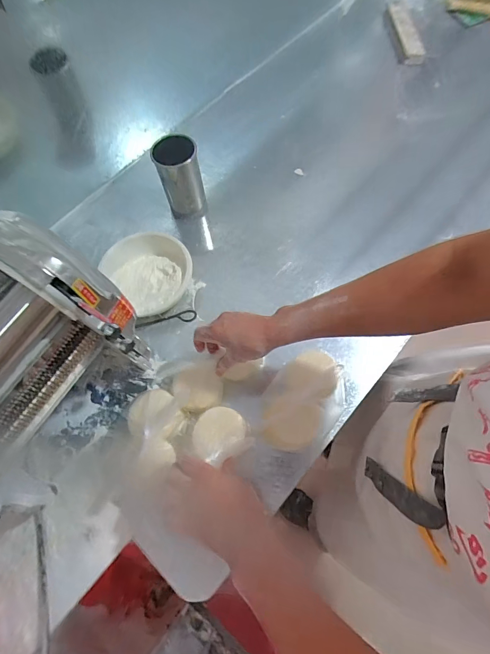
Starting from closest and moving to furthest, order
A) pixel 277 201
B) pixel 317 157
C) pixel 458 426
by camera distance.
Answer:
pixel 458 426 < pixel 277 201 < pixel 317 157

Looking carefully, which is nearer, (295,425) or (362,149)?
(295,425)

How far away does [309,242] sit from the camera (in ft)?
2.61

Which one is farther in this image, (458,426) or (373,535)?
(373,535)

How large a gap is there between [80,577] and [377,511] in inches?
19.07

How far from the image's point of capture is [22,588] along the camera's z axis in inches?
22.93

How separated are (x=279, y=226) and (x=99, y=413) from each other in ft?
1.83

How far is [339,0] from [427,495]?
162.7 cm

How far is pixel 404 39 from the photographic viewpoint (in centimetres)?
108.2

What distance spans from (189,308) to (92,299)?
0.33m

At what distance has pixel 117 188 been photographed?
0.90 meters

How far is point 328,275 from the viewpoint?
31.10 inches

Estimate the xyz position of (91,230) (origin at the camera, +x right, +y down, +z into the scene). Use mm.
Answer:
(-371, -234, 851)

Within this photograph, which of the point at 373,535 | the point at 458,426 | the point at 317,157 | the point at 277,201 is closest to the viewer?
the point at 458,426

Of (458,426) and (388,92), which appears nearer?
(458,426)

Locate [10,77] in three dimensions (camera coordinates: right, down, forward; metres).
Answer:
(-0.570, -0.606, 0.855)

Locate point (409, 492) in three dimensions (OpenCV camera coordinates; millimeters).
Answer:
(197, 198, 421)

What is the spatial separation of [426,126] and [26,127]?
1.02 metres

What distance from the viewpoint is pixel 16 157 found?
91.0cm

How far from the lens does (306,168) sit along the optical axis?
36.97 inches

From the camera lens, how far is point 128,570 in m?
1.06

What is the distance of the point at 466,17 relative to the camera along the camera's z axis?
115.6cm

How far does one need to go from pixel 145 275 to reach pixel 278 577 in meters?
1.10
